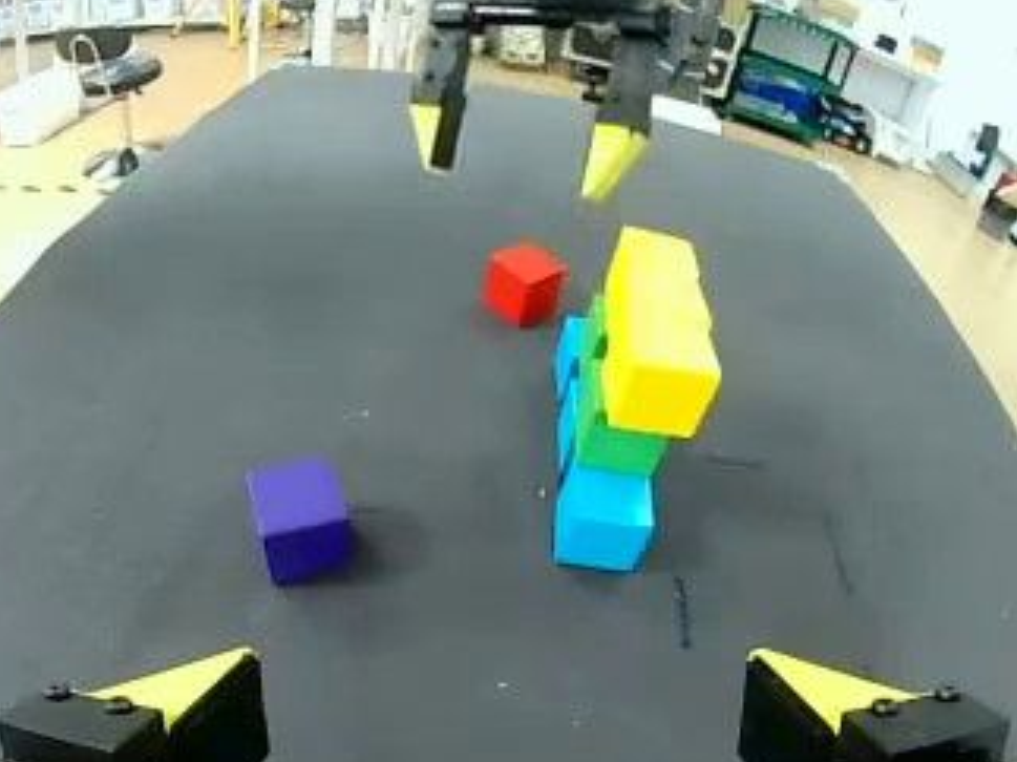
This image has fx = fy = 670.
**Does the red cube @ x=524, y=278 have a width larger than 2 cm? (Y/N)**
Y.

**Distance of the red cube @ x=524, y=278 relative to the purple cube @ x=300, y=505?**
Roughly 18.1 cm in a straight line.

**From the camera, how far is the red cube @ x=524, y=278?**
Roughly 34.1 cm from the viewpoint.

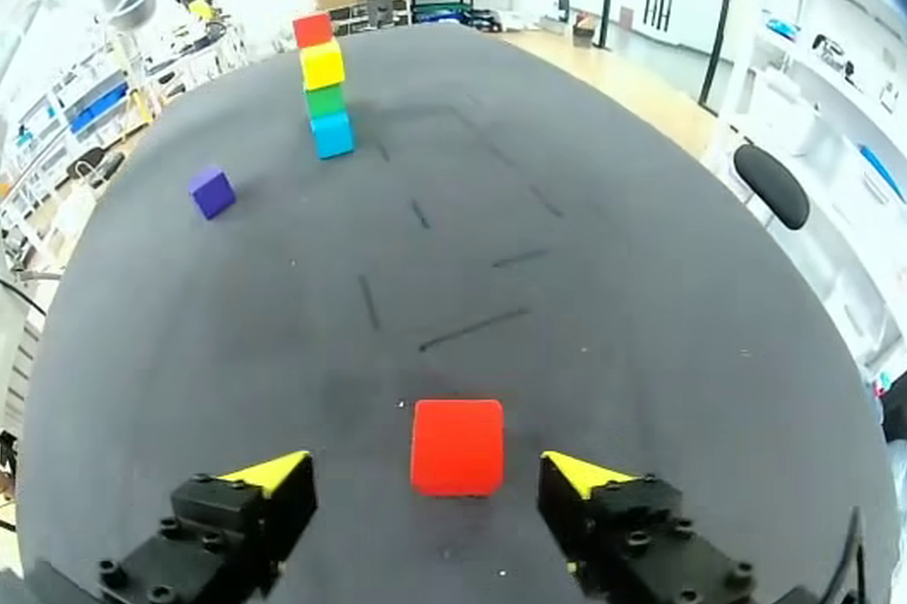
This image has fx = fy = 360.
**Distance of the purple cube @ x=213, y=194 relative to the yellow cube @ x=323, y=66?**
Roughly 13.0 cm in a straight line.

**From the camera, how far is the purple cube @ x=213, y=194?**
Roughly 22.8 cm from the viewpoint.

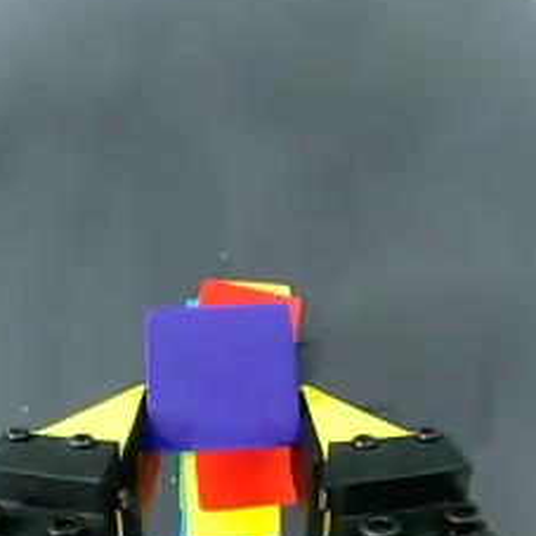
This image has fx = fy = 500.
**From the camera, how far is the purple cube?**
Roughly 9.1 cm from the viewpoint.

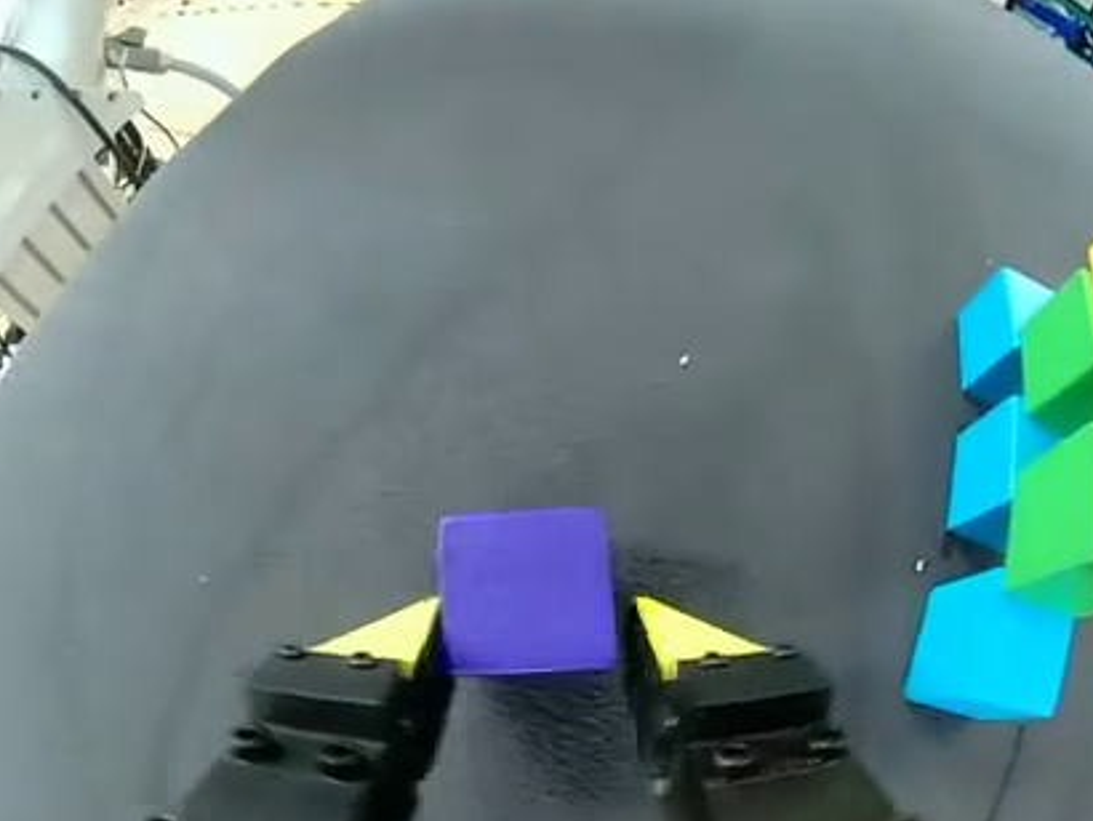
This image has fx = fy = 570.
**From the camera, how far is the purple cube?**
Roughly 8.7 cm from the viewpoint.

